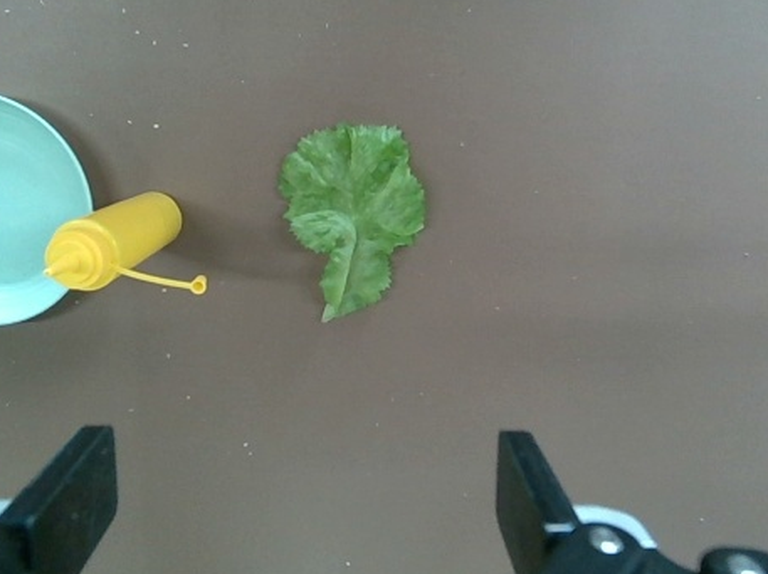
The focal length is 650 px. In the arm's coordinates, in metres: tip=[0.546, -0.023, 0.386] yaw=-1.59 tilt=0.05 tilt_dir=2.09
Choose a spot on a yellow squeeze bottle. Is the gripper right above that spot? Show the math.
Yellow squeeze bottle: at (94, 249)
Spot straight below the gripper: (359, 215)
Error right in the image ≈ -0.162 m
Error up in the image ≈ 0.003 m
Image right, in the arm's axes = (cos(yaw), sin(yaw)) = (cos(-1.59), sin(-1.59)) = (-0.019, -1.000)
Image up, in the arm's axes = (-sin(yaw), cos(yaw)) = (1.000, -0.019)
Move = error right · image right + error up · image up = -0.162 · (-0.019, -1.000) + 0.003 · (1.000, -0.019) = (0.006, 0.162) m
New position = tip + move = (0.546, -0.023) + (0.006, 0.162) = (0.552, 0.139) m
Distance to move = √(0.006² + 0.162²) = 0.162 m
Lined up (within 0.02 m)? 0.162 ≥ 0.02, so no
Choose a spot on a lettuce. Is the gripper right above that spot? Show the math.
Lettuce: at (353, 193)
Spot straight below the gripper: (359, 215)
Error right in the image ≈ -0.004 m
Error up in the image ≈ 0.019 m
Image right, in the arm's axes = (cos(yaw), sin(yaw)) = (cos(-1.59), sin(-1.59)) = (-0.019, -1.000)
Image up, in the arm's axes = (-sin(yaw), cos(yaw)) = (1.000, -0.019)
Move = error right · image right + error up · image up = -0.004 · (-0.019, -1.000) + 0.019 · (1.000, -0.019) = (0.019, 0.004) m
New position = tip + move = (0.546, -0.023) + (0.019, 0.004) = (0.565, -0.019) m
Distance to move = √(0.019² + 0.004²) = 0.019 m
Lined up (within 0.02 m)? 0.019 < 0.02, so yes
